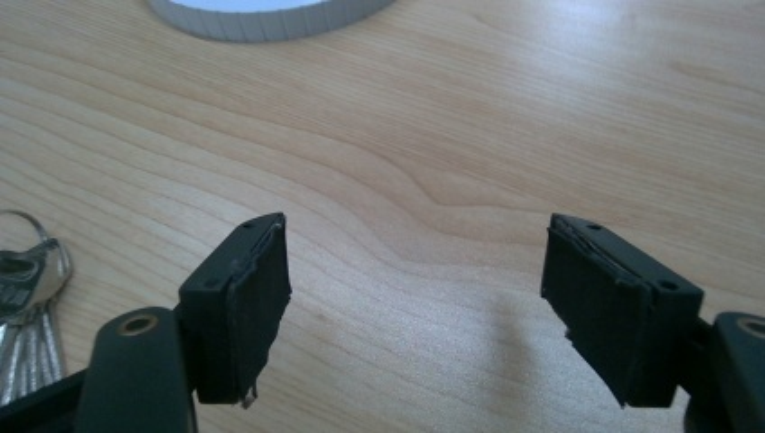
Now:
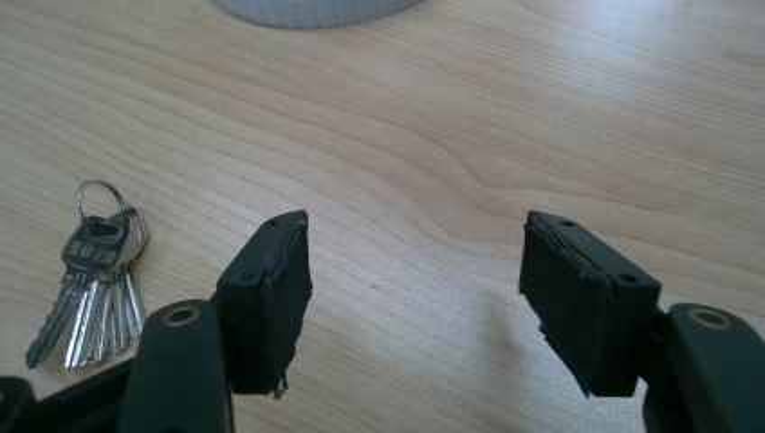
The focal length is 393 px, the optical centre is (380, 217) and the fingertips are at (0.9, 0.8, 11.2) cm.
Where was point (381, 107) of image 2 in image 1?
[330, 123]
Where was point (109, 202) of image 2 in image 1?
[28, 233]
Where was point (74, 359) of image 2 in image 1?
out of view
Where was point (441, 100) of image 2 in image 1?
[392, 115]
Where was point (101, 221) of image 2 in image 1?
[15, 255]
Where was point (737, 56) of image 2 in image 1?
[680, 68]
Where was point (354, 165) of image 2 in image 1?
[300, 185]
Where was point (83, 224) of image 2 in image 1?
out of view
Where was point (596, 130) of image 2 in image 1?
[548, 143]
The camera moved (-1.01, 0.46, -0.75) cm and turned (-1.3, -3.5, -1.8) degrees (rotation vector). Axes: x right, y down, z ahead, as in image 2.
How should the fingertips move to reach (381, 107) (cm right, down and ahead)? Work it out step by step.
In image 1: (330, 123)
Lens distortion: small
Corrected for the turn = (330, 123) rotated by (1.3, 3.5, 1.8) degrees = (357, 113)
Parallax in x = 357 - 381 = -24 px
Pixels from centre = 357 - 380 = -23 px
Depth = (focal length * move right - pixels from centre * move ahead) / parallax = (393 * (-1.01) - (-23) * (-0.75)) / (-24) = (-396.93 - 17.25) / (-24) = -414.18 / (-24) = 17.3 cm
Right of the camera = (x - centre x) * depth / focal length = (381 - 380) * 17.3 / 393 = 0.0 cm
Down from the camera = (y - centre y) * depth / focal length = (107 - 217) * 17.3 / 393 = -4.8 cm
Offset = (right, down, depth) - fingertips = (0.0, -4.8, 17.3) - (0.9, 0.8, 11.2) = (-0.9, -5.6, 6.1) cm
Between the fingers? no
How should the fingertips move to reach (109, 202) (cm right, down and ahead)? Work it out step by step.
In image 1: (28, 233)
Lens distortion: small
Corrected for the turn = (28, 233) rotated by (1.3, 3.5, 1.8) degrees = (69, 213)
Parallax in x = 69 - 109 = -40 px
Pixels from centre = 69 - 380 = -311 px
Depth = (focal length * move right - pixels from centre * move ahead) / parallax = (393 * (-1.01) - (-311) * (-0.75)) / (-40) = (-396.93 - 233.25) / (-40) = -630.18 / (-40) = 15.8 cm
Right of the camera: about -11.1 cm
Down from the camera: about -0.6 cm
Offset = (right, down, depth) - fingertips = (-11.1, -0.6, 15.8) - (0.9, 0.8, 11.2) = (-12.0, -1.4, 4.6) cm
Between the fingers? no
